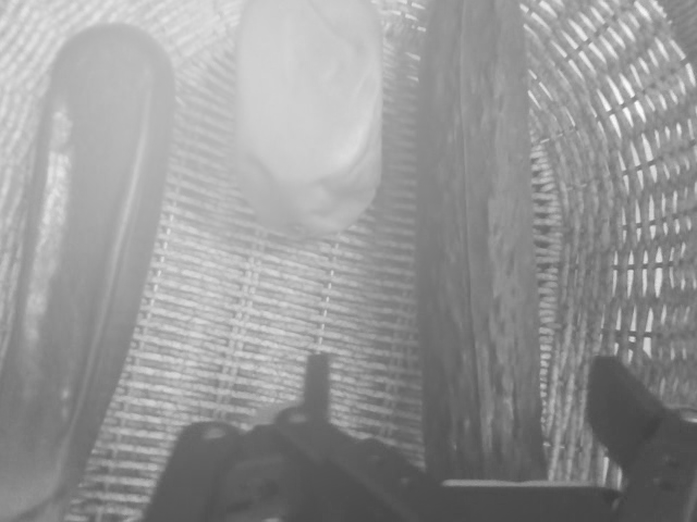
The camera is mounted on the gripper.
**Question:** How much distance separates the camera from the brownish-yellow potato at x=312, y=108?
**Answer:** About 19.8cm.

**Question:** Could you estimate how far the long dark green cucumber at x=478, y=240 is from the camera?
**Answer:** It's about 20.0cm away.

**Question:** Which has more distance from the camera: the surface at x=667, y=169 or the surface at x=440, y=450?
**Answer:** The surface at x=667, y=169, it's more distant.

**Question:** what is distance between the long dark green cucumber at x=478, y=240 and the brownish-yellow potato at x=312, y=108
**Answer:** About 6.4cm, straight-line.

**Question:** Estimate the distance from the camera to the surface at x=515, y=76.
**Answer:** Its depth is about 21.8cm.

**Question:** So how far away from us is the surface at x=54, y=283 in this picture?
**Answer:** Its depth is about 20.1cm.

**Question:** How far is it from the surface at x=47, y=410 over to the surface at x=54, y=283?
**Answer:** About 3.8cm apart.

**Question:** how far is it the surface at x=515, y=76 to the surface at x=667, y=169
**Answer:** Roughly 6.1cm.

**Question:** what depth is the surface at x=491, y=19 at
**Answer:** Somewhere near 22.2cm.

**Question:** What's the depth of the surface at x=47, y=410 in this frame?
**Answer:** It's roughly 19.6cm from the lens.

